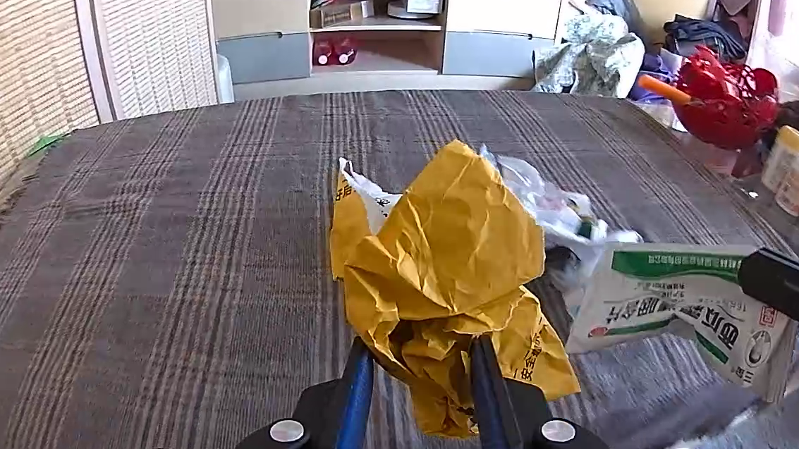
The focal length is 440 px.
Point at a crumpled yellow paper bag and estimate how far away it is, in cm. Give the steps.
Location: (443, 245)
Opposite edges: (344, 313), (545, 266)
Size in pixels = sqrt((545 - 344)^2 + (313 - 266)^2) = 206 px
True size ≈ 5.4 cm
Depth = focal length * true size / size in pixels = 440 * 5.4 / 206 = 11.5 cm
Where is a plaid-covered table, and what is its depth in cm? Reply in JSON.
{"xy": [140, 237], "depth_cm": 34.8}
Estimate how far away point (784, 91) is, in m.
0.588
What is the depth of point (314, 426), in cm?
8.3
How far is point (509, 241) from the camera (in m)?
0.112
